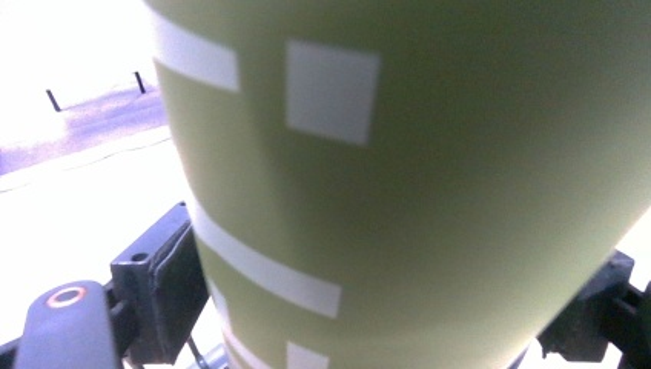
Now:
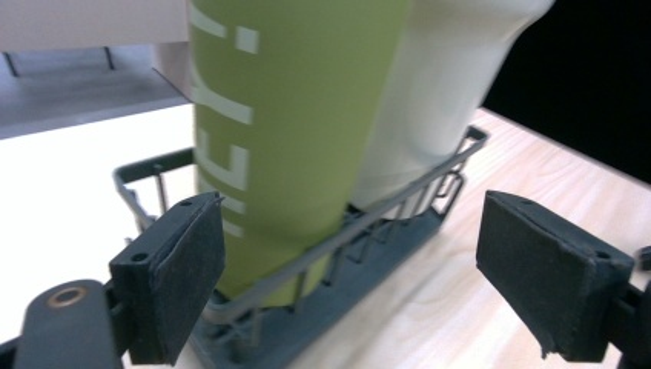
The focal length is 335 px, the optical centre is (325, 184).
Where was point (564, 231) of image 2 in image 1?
on the gripper
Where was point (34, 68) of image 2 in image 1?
[74, 101]
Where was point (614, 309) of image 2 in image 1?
on the gripper
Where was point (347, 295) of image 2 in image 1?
out of view
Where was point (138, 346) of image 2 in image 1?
on the gripper
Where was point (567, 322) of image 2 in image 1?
on the gripper
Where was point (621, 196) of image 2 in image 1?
out of view
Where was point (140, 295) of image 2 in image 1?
on the gripper
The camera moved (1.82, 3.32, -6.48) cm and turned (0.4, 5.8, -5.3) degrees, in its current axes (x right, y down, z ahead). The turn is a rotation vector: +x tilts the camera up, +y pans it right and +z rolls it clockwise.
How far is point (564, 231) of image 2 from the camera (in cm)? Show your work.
In image 1: it moves with the camera, so can't triangulate
Depth ≈ 7.0 cm
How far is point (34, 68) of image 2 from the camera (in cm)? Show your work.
In image 1: (74, 101)
Lens distortion: small
With the camera's turn undone = (74, 101) rotated by (-0.4, -5.8, 5.3) degrees = (27, 70)
Disparity in x = 27 − 34 = -7 px, too small to triangulate
Depth ≈ 174.9 cm
